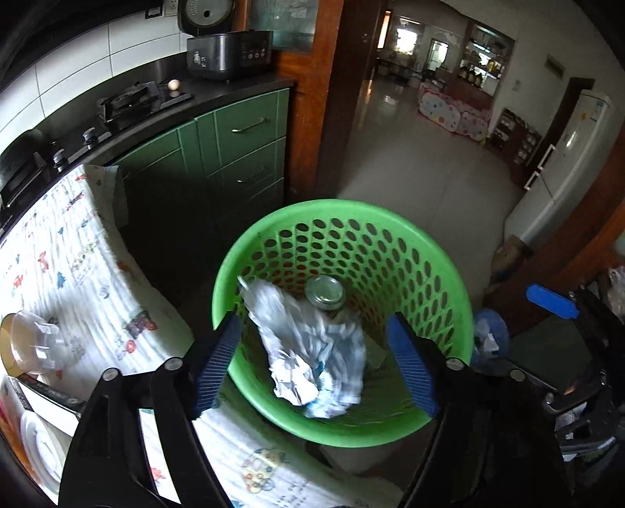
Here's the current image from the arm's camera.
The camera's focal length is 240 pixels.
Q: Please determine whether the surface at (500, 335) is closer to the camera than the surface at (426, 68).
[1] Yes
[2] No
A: 1
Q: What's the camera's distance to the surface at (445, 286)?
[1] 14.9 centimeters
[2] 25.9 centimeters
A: 2
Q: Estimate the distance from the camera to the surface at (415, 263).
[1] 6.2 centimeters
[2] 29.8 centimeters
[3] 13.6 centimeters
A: 2
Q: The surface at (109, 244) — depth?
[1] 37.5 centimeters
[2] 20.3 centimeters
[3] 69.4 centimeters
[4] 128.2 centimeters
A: 2
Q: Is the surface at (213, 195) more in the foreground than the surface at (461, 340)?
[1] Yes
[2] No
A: 2
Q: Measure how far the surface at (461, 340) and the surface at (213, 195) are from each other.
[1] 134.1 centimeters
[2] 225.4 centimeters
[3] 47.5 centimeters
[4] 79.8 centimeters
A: 4
